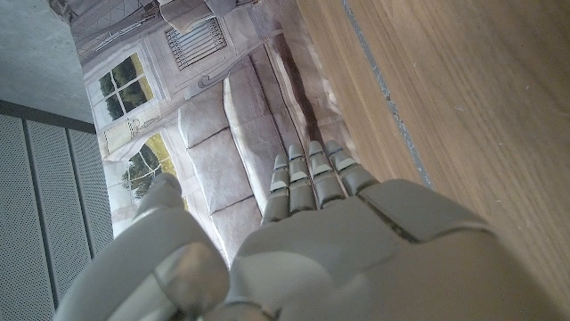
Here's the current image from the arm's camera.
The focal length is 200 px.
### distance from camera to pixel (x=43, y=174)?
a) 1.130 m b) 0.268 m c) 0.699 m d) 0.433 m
a)

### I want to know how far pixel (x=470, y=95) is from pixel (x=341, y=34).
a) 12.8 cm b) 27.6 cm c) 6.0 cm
b)

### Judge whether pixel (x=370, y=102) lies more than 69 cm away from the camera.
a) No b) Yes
a)

